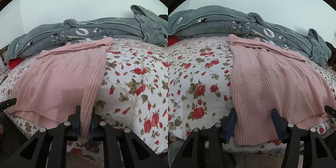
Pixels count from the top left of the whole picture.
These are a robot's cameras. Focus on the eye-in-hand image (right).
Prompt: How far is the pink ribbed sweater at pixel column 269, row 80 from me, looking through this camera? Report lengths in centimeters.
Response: 13.6 centimeters

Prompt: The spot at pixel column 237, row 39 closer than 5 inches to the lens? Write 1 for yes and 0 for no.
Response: 0

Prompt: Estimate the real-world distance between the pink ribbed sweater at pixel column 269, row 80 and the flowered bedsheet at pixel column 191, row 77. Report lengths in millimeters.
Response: 146 millimeters

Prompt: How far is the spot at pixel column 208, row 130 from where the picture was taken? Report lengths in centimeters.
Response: 6.5 centimeters

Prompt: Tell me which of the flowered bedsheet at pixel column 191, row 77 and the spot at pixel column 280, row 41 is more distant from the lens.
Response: the spot at pixel column 280, row 41

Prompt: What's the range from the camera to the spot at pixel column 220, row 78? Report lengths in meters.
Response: 0.133 meters

